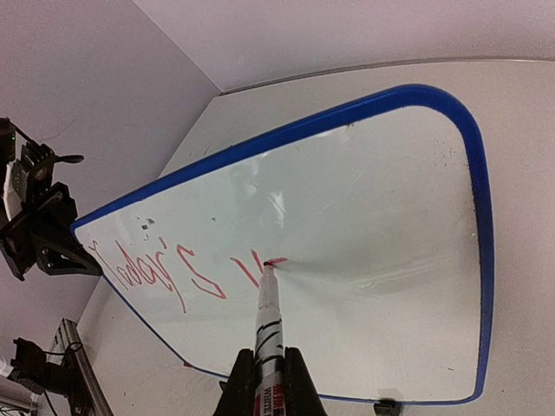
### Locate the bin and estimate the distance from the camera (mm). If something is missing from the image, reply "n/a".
n/a

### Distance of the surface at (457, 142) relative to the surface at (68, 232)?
306 mm

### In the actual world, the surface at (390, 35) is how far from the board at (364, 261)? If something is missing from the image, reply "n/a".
446 mm

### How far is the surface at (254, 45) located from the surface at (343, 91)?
254 mm

